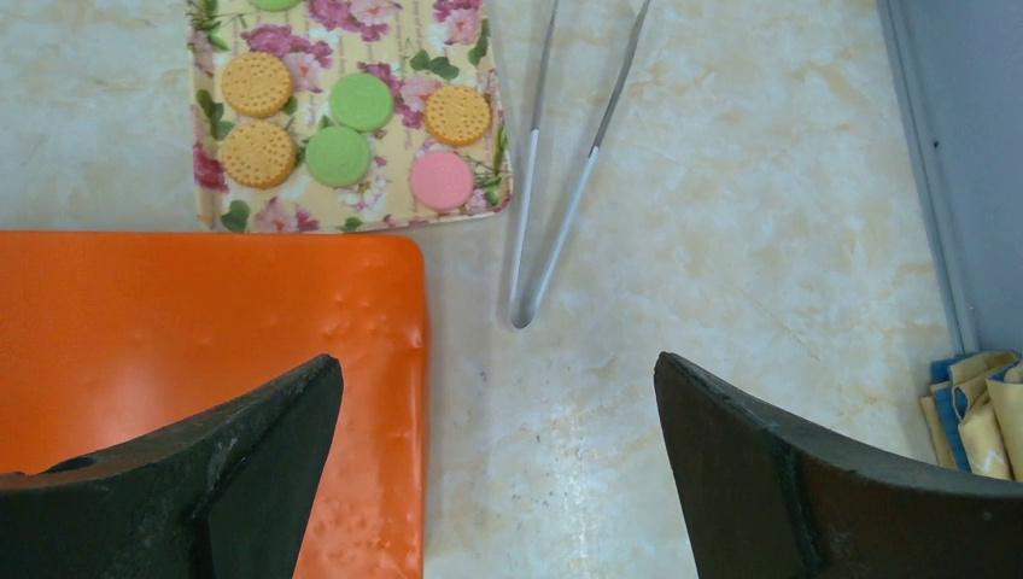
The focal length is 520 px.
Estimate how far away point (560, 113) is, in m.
0.41
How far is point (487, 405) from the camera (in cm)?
35.7
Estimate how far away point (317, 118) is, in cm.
37.6
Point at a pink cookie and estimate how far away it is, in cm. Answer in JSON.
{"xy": [442, 174], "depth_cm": 37.6}
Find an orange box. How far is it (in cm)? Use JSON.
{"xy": [158, 320], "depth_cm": 27.1}
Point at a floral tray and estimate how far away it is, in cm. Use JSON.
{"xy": [410, 41], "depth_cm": 40.1}
